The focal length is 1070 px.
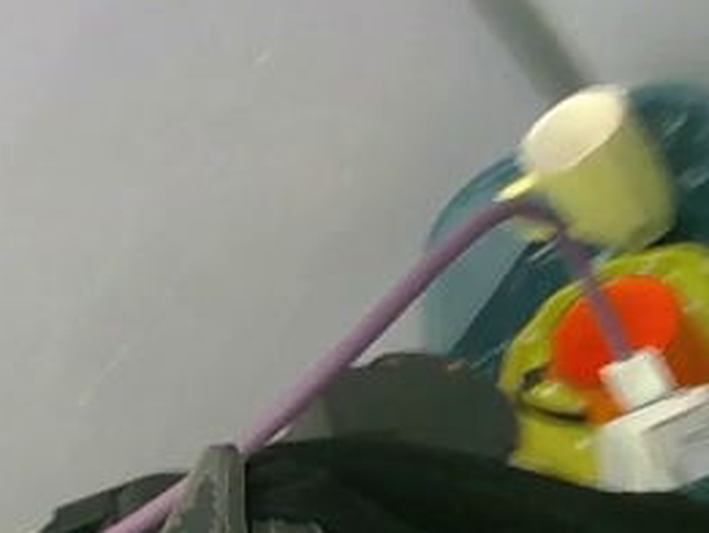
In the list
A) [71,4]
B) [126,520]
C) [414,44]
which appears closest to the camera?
[126,520]

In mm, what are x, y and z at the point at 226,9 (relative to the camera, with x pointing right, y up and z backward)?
(-98, 194, -821)

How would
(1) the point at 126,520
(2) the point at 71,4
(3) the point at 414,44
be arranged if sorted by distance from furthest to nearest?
1. (3) the point at 414,44
2. (2) the point at 71,4
3. (1) the point at 126,520

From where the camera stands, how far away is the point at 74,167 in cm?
77.6

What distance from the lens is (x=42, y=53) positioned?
749 mm

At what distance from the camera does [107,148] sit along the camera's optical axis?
0.79 metres

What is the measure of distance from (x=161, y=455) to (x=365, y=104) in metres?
0.34

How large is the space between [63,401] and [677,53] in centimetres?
56.6

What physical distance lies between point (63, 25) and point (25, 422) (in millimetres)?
294

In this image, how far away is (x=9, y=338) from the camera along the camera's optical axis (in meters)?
0.77

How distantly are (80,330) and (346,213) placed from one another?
250 millimetres

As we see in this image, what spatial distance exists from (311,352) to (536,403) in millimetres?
248

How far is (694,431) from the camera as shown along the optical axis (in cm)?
37.2

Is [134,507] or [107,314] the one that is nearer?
[134,507]

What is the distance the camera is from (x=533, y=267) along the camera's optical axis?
919 mm

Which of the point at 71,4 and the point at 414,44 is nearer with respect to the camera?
the point at 71,4

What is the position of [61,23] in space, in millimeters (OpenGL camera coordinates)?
(-208, 172, -753)

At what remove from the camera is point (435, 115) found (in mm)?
946

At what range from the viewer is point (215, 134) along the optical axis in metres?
0.83

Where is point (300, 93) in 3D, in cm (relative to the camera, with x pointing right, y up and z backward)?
(-4.5, 13.8, -86.9)

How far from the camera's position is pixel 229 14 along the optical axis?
0.82m

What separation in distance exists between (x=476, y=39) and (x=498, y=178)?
0.478 ft

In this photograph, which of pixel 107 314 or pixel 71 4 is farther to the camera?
pixel 107 314
